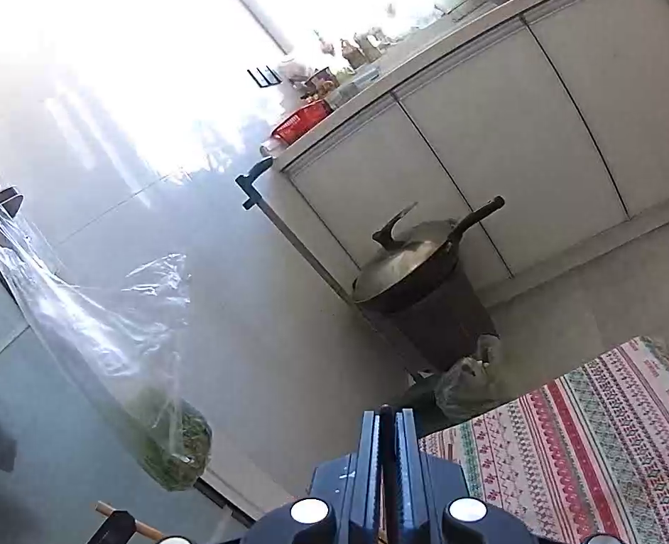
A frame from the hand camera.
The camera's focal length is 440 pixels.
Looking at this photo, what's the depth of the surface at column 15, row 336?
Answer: Roughly 0.432 metres
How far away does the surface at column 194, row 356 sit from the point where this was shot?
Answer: Roughly 0.751 metres
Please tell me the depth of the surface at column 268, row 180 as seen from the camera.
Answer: Roughly 1.232 metres
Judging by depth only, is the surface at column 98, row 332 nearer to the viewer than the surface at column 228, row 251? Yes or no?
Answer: Yes
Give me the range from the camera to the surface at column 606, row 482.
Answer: Roughly 0.380 metres
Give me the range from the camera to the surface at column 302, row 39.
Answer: Roughly 1.711 metres
